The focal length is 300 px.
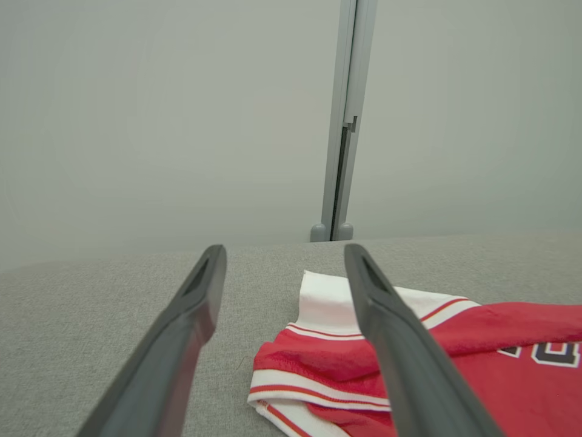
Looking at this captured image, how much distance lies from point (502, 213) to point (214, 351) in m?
0.915

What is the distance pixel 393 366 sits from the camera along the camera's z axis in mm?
67

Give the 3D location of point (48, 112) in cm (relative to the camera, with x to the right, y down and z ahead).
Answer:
(-47.0, -20.5, 57.2)

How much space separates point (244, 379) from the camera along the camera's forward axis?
219 mm

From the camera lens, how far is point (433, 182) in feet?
2.534

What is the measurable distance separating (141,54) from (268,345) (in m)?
0.586

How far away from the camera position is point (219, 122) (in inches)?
24.95

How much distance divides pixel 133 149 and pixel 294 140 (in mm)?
341

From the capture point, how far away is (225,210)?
0.718 metres

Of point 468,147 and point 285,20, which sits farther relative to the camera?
point 468,147

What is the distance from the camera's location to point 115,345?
249 mm

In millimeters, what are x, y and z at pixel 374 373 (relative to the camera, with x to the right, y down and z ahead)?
(60, 111, 207)

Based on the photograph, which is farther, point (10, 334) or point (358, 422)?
point (10, 334)

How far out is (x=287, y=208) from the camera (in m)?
0.742

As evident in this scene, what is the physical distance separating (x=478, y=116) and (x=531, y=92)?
0.140 metres

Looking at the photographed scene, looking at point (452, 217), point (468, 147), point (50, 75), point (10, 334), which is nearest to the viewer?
point (10, 334)

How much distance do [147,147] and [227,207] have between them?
0.693ft

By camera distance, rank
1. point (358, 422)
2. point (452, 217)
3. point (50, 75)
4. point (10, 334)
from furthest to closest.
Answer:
point (452, 217), point (50, 75), point (10, 334), point (358, 422)

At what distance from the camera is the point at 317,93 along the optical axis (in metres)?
0.641

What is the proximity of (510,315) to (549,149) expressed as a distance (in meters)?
0.814

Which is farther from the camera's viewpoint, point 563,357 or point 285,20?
point 285,20

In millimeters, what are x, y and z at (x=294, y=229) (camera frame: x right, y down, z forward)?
(11, 29, 772)

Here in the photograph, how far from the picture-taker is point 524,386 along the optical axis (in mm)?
174
